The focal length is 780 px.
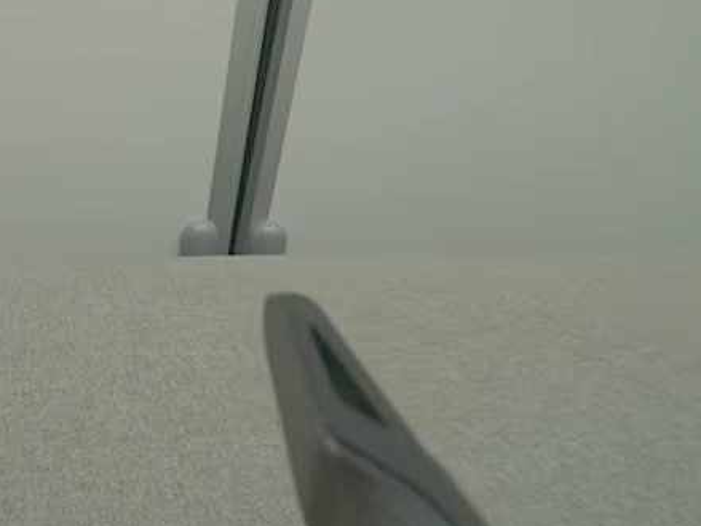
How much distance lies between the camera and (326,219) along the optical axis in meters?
0.863

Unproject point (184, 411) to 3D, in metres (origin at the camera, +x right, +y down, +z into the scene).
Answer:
(-0.067, 0.062, 0.321)

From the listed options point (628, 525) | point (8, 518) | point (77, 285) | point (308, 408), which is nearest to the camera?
point (308, 408)

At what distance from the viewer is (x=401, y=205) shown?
89.0 centimetres

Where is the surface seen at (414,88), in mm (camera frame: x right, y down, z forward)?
(60, -173, 828)

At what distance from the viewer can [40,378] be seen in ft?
1.050

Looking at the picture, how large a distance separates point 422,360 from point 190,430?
132 mm

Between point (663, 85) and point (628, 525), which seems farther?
point (663, 85)

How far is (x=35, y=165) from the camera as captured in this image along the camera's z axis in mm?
702

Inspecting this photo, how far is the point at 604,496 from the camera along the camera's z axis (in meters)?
0.337

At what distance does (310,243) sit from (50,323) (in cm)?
50.6

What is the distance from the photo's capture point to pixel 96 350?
0.349 meters

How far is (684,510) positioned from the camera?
1.125ft

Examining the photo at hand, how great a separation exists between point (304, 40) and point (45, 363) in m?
0.506

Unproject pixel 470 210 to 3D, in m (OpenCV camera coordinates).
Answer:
(0.125, -0.058, 0.927)

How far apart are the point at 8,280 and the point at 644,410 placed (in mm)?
316

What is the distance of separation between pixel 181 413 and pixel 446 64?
59.4 cm

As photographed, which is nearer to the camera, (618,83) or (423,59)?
(423,59)

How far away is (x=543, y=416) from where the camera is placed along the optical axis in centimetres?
38.0

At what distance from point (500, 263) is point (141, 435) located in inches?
12.20

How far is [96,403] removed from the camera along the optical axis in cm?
31.2

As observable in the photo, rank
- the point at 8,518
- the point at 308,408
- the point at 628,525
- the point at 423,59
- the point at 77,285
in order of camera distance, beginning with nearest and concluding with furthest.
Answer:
the point at 308,408
the point at 8,518
the point at 628,525
the point at 77,285
the point at 423,59

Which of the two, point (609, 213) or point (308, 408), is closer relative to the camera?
point (308, 408)
